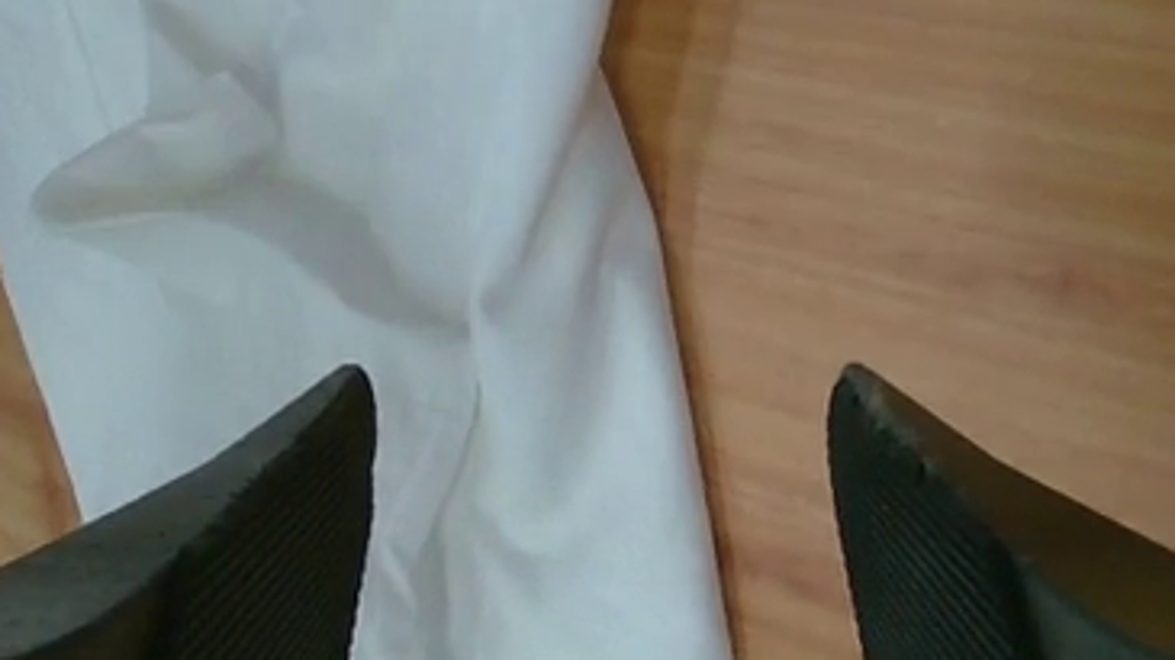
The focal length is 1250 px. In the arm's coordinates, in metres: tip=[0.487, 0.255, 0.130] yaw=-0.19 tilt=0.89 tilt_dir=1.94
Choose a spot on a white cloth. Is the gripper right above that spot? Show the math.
White cloth: at (265, 4)
Going straight down, the gripper lands at: (911, 266)
Error right in the picture: about -0.165 m
Error up in the picture: about 0.051 m
Picture right, in the arm's axes = (cos(yaw), sin(yaw)) = (cos(-0.19), sin(-0.19)) = (0.982, -0.189)
Picture up, in the arm's axes = (-sin(yaw), cos(yaw)) = (0.189, 0.982)
Move = error right * picture right + error up * picture up = -0.165 * (0.982, -0.189) + 0.051 * (0.189, 0.982) = (-0.152, 0.081) m
Target = tip + move = (0.487, 0.255) + (-0.152, 0.081) = (0.335, 0.336) m
Distance to move = sqrt((-0.152)^2 + 0.081^2) = 0.172 m
Lined up (within 0.02 m)? 0.172 >= 0.02, so no
